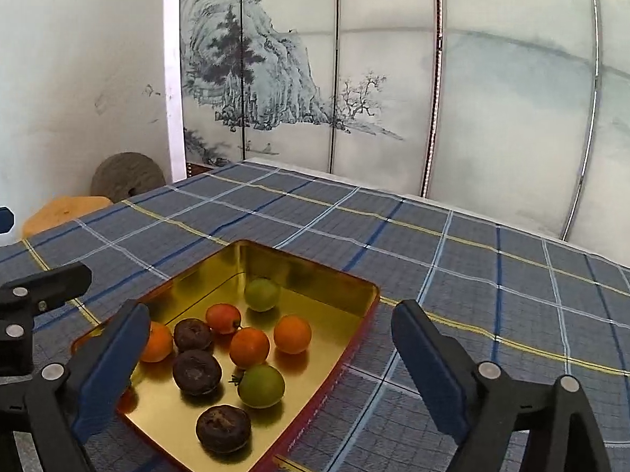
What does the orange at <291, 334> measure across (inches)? 1.3 in
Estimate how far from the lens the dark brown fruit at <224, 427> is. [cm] 18.3 cm
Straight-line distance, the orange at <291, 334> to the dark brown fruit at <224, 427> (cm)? 10.7 cm
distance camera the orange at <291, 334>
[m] 0.270 m
